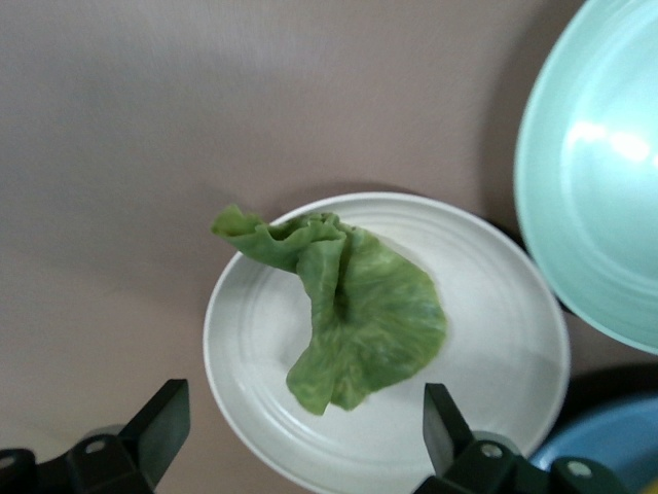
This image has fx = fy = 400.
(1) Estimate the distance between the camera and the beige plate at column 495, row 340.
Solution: Roughly 22.0 cm
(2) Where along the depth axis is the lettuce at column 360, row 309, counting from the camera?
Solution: Roughly 21.9 cm
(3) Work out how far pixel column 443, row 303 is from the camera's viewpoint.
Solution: Roughly 22.1 cm
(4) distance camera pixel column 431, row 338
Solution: Roughly 22.3 cm
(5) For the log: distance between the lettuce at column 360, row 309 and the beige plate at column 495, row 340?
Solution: Roughly 7.7 cm
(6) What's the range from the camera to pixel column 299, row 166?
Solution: Roughly 21.7 cm
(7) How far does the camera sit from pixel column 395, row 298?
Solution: Roughly 21.7 cm
